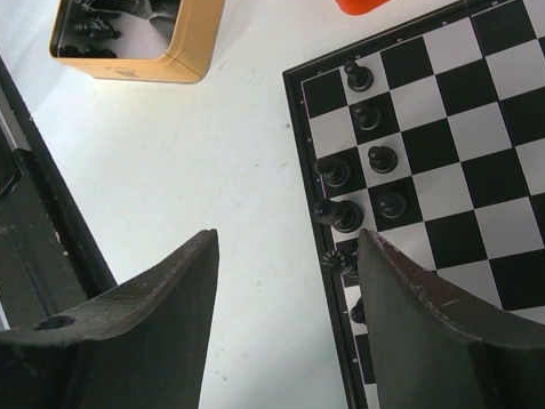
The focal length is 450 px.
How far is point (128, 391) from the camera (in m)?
0.067
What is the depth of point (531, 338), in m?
0.062
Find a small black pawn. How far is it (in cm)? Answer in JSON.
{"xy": [391, 203], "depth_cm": 32.0}
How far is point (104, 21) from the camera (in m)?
0.516
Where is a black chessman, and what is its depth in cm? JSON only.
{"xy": [335, 171], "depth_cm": 33.9}
